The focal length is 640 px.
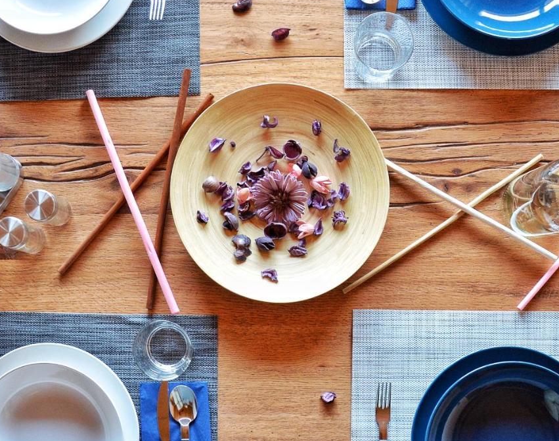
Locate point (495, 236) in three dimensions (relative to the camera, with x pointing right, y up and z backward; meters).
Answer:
(0.43, -0.03, -1.26)

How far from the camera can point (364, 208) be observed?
1.22m

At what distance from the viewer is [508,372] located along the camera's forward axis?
46.9 inches

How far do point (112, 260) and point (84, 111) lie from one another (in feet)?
0.99

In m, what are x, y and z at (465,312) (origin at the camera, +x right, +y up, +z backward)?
(0.36, -0.18, -1.25)

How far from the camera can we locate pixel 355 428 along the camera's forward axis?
1247 millimetres

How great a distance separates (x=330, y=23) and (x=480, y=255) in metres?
0.54

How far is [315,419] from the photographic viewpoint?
1.25 meters

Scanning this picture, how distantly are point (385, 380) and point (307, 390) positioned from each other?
0.50ft

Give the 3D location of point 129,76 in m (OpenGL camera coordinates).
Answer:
(-0.30, 0.29, -1.26)

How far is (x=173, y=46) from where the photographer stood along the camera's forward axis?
125 cm

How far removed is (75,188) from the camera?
1.27m

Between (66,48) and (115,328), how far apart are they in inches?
22.0

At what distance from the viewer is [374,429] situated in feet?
4.09

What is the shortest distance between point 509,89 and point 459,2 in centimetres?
20

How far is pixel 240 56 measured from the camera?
1253 millimetres

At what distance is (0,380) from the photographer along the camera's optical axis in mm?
1192

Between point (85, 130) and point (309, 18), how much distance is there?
1.65 ft
